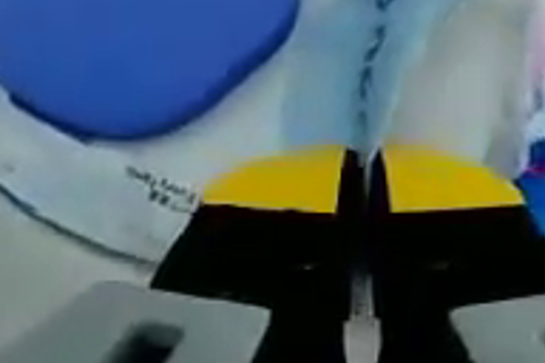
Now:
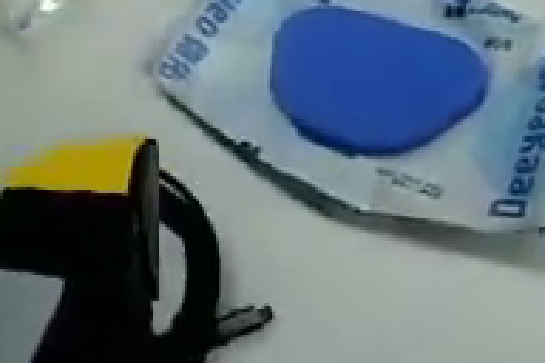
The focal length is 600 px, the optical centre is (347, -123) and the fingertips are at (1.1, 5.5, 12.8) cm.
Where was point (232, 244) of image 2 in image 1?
out of view
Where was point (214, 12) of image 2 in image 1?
out of view
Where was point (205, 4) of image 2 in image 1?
out of view
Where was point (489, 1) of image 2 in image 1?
out of view
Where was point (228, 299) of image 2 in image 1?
out of view
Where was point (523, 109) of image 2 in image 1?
[353, 45]
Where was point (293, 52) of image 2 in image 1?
out of view
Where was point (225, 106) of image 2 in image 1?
out of view
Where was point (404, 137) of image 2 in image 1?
[168, 107]
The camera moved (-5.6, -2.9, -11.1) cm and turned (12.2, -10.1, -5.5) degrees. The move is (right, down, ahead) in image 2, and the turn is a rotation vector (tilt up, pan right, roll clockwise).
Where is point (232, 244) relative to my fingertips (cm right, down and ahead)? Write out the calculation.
Match in image 1: out of view, so can't triangulate
Depth by eye ~ 22.3 cm
Right of the camera ~ -5.0 cm
Down from the camera ~ 16.1 cm
From the fingertips = (right, down, depth) - fingertips = (-5.0, 16.1, 22.3) - (1.1, 5.5, 12.8) = (-6.1, 10.6, 9.5) cm
Between the fingers? no
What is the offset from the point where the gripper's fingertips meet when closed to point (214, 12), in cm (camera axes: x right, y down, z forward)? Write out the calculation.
Match in image 1: out of view, so can't triangulate
Depth by eye ~ 31.0 cm
Right of the camera ~ -7.1 cm
Down from the camera ~ 7.3 cm
From the fingertips = (right, down, depth) - fingertips = (-7.1, 7.3, 31.0) - (1.1, 5.5, 12.8) = (-8.2, 1.8, 18.2) cm
Between the fingers? no
